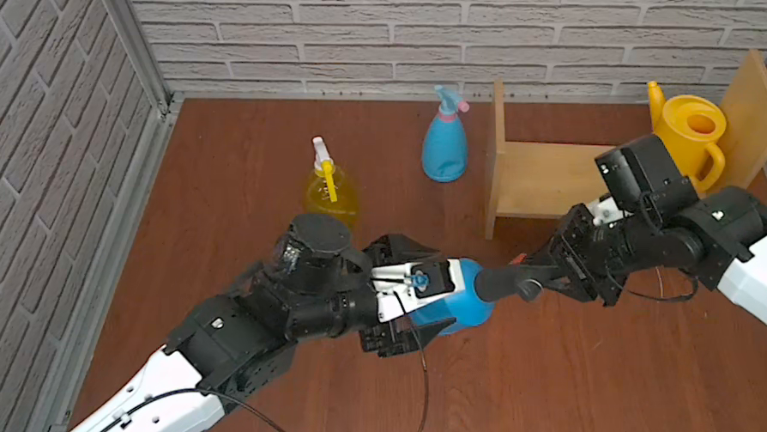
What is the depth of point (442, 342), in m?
0.925
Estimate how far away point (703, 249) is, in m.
0.525
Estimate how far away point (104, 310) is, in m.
0.960
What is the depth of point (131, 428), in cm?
45.6
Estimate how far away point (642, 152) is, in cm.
58.7
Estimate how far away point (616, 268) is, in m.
0.640
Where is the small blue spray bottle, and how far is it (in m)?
(443, 151), 1.054 m
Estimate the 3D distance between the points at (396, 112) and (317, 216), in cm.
67.7
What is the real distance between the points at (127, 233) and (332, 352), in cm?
43.5
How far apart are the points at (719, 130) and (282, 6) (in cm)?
75.1
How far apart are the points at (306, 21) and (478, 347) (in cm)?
64.2
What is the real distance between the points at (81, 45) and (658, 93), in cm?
93.2
